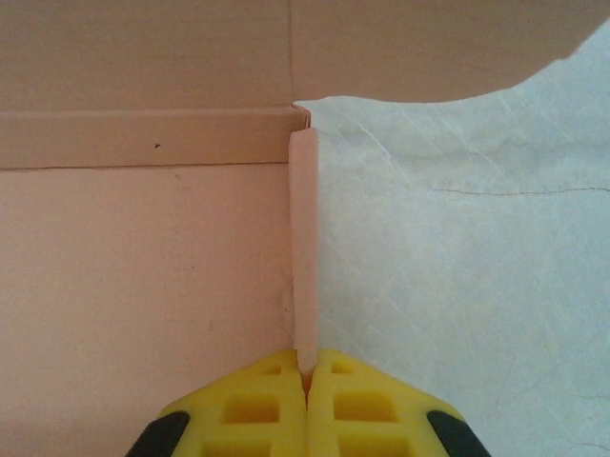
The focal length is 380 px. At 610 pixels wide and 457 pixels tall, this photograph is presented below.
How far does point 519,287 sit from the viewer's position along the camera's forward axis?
127 mm

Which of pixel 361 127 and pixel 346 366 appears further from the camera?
pixel 361 127

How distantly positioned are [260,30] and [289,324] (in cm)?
9.8

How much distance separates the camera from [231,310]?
11.9 cm

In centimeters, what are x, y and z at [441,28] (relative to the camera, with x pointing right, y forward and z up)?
(4.9, 12.8, 7.0)

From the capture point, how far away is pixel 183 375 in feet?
0.388

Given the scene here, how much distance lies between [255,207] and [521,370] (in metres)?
0.106

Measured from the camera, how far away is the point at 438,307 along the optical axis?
126 millimetres

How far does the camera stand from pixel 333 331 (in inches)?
4.88

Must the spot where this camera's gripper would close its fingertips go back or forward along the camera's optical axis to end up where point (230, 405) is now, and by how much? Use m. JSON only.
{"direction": "back", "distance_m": 0.023}

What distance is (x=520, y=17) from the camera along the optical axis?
129 mm

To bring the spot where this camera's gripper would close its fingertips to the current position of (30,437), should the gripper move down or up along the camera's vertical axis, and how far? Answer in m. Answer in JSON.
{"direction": "down", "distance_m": 0.031}

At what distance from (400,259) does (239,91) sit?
77 millimetres

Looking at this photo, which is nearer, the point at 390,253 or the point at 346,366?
the point at 346,366

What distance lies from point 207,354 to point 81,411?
0.142 feet

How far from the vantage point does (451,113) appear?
0.418 ft

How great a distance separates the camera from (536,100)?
12.9 cm

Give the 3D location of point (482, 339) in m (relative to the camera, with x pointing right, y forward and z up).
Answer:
(0.062, 0.126, -0.037)

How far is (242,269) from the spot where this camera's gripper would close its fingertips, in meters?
0.040

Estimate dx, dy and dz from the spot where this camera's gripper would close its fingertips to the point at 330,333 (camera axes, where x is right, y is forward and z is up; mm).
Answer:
(8, 31, 1)

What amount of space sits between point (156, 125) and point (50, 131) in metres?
0.033

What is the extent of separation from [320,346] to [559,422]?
3.39 inches

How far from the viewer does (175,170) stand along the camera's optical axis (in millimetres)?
121

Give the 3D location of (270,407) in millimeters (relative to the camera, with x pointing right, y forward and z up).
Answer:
(-6, 72, -34)

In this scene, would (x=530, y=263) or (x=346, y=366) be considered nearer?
(x=346, y=366)
